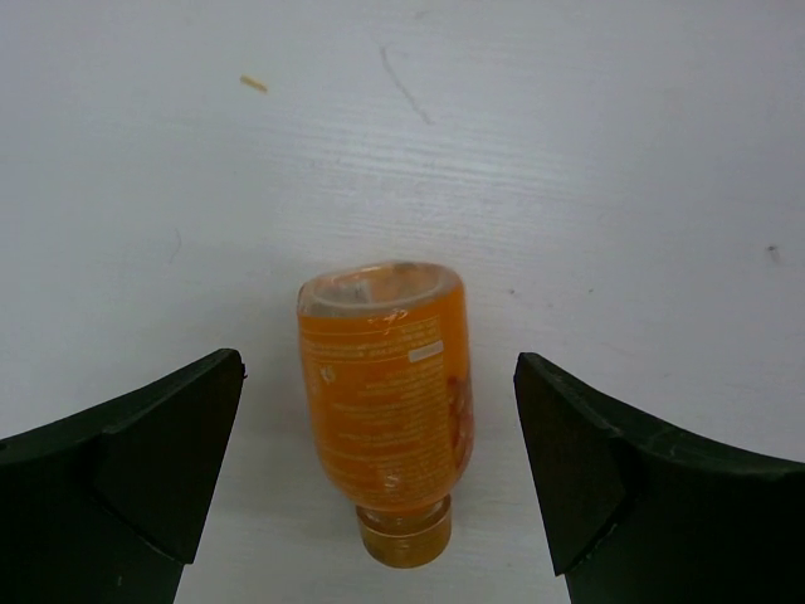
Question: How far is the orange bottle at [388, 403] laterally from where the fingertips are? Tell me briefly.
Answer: Just about 0.004 m to the right.

